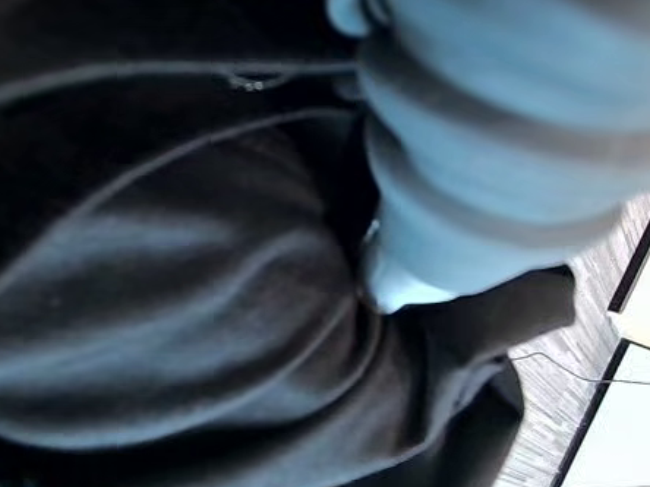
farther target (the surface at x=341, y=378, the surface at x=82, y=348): The surface at x=341, y=378.
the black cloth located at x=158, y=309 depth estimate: 3.2 inches.
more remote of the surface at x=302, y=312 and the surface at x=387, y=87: The surface at x=302, y=312.
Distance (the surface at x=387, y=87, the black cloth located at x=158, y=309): 2.2 inches.
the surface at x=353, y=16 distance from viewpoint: 2.9 inches.
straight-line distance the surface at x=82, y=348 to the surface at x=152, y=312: 0.6 inches.
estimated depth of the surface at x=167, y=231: 3.2 inches.
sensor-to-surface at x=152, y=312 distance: 3.2 inches.
